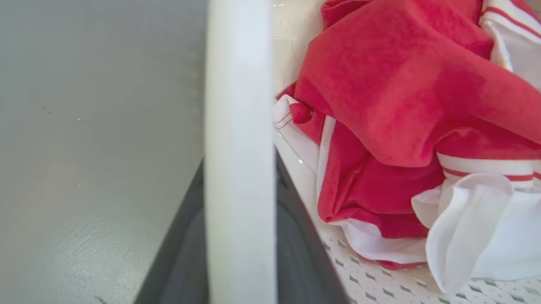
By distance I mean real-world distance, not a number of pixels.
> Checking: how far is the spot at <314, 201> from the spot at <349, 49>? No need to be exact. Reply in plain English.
In the real scene, the spot at <314, 201> and the spot at <349, 49> are separated by 4 inches, point to point.
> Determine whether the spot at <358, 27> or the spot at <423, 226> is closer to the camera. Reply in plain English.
Of the two, the spot at <358, 27> and the spot at <423, 226>, the one nearest the camera is the spot at <358, 27>.
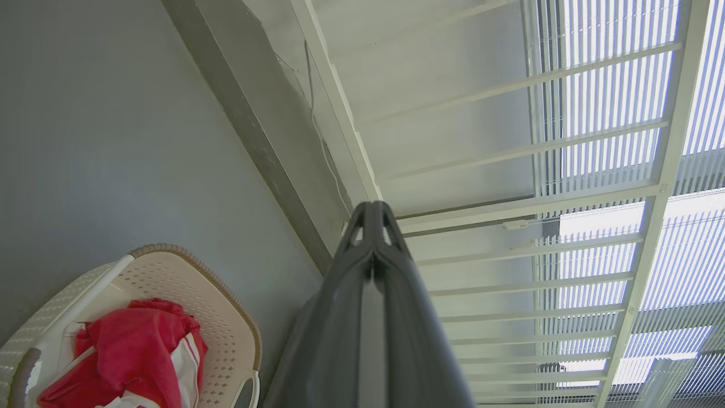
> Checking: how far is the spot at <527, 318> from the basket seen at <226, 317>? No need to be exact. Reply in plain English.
In the real scene, the spot at <527, 318> and the basket seen at <226, 317> are separated by 45 inches, point to point.
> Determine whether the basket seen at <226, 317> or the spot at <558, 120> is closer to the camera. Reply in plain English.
Of the two, the basket seen at <226, 317> and the spot at <558, 120>, the one nearest the camera is the basket seen at <226, 317>.
